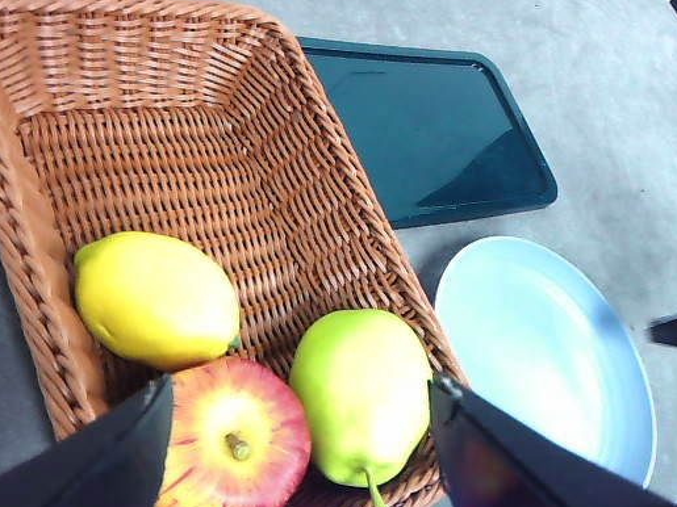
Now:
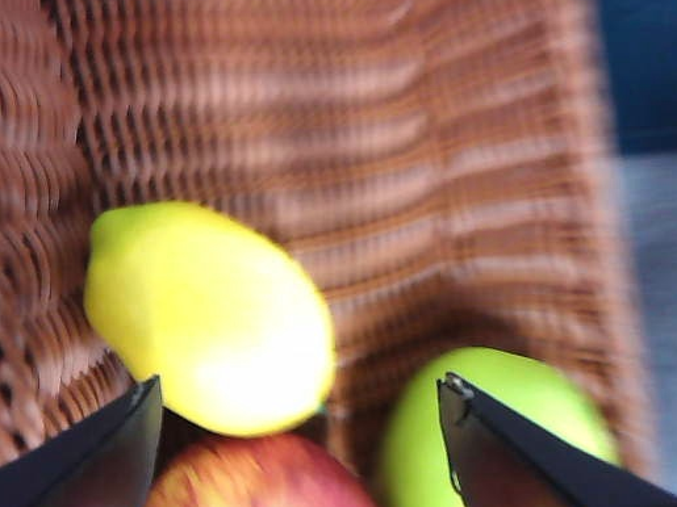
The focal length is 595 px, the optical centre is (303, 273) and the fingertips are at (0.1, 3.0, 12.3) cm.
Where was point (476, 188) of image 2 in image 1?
[315, 233]
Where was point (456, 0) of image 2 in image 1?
[274, 135]
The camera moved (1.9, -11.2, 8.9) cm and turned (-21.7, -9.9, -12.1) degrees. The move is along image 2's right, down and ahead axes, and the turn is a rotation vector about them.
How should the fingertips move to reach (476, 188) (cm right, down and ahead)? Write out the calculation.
In image 1: (315, 233)
Lens distortion: small
With the camera's turn undone = (315, 233) rotated by (21.7, 9.9, 12.1) degrees = (462, 2)
Parallax in y = 2 − 188 = -186 px
Pixels from centre = 2 − 273 = -271 px
Depth = (focal length × move down − pixels from centre × move ahead) ÷ parallax = (595 × (-11.2) − (-271) × 8.9) ÷ (-186) = (-6664 − (-2411.9)) ÷ (-186) = -4252.1 ÷ (-186) = 22.9 cm
Right of the camera = (x − centre x) × depth ÷ focal length = (476 − 303) × 22.9 ÷ 595 = 6.7 cm
Down from the camera = (y − centre y) × depth ÷ focal length = (188 − 273) × 22.9 ÷ 595 = -3.3 cm
Offset = (right, down, depth) − fingertips = (6.7, -3.3, 22.9) − (0.1, 3.0, 12.3) = (6.6, -6.3, 10.6) cm
If I closed now, would that point be between the fingertips? no
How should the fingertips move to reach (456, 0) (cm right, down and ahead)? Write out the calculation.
In image 1: (274, 135)
Lens distortion: small
With the camera's turn undone = (274, 135) rotated by (21.7, 9.9, 12.1) degrees = (445, -134)
Parallax in y = -134 − 0 = -134 px
Pixels from centre = -134 − 273 = -407 px
Depth = (focal length × move down − pixels from centre × move ahead) ÷ parallax = (595 × (-11.2) − (-407) × 8.9) ÷ (-134) = (-6664 − (-3622.3)) ÷ (-134) = -3041.7 ÷ (-134) = 22.7 cm
Right of the camera = (x − centre x) × depth ÷ focal length = (456 − 303) × 22.7 ÷ 595 = 5.8 cm
Down from the camera = (y − centre y) × depth ÷ focal length = (0 − 273) × 22.7 ÷ 595 = -10.4 cm
Offset = (right, down, depth) − fingertips = (5.8, -10.4, 22.7) − (0.1, 3.0, 12.3) = (5.7, -13.4, 10.4) cm
If I closed now, would that point be between the fingertips? no
